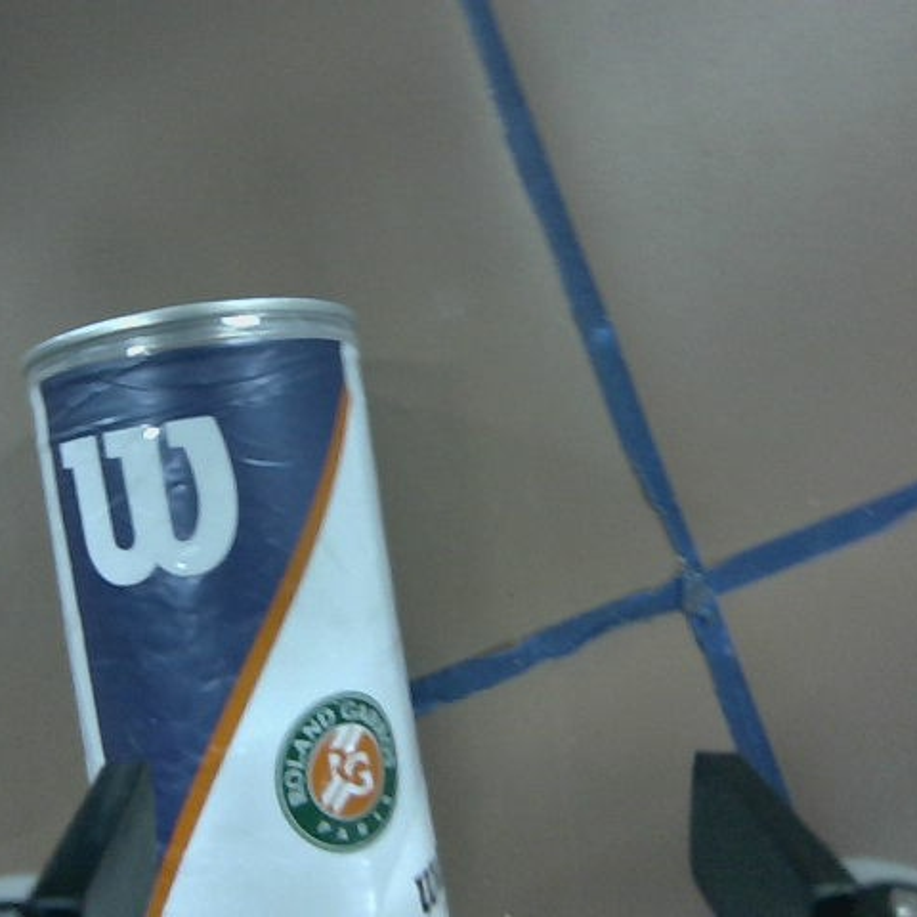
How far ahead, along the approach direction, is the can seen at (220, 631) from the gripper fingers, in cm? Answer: I'd say 1.3 centimeters.
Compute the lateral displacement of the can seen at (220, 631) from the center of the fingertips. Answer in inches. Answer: 1.4 inches left, more or less.
